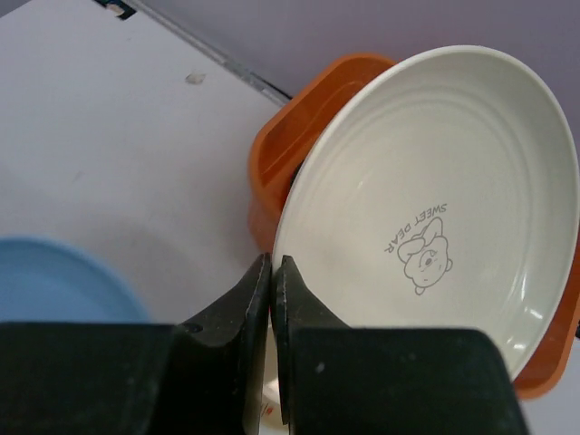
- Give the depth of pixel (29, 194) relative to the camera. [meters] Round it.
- 0.43 m
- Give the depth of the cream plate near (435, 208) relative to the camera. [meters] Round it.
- 0.19 m
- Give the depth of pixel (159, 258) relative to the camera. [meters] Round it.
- 0.45 m
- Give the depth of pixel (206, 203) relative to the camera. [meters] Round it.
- 0.49 m
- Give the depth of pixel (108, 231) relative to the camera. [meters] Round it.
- 0.44 m
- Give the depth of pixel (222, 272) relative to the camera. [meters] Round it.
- 0.46 m
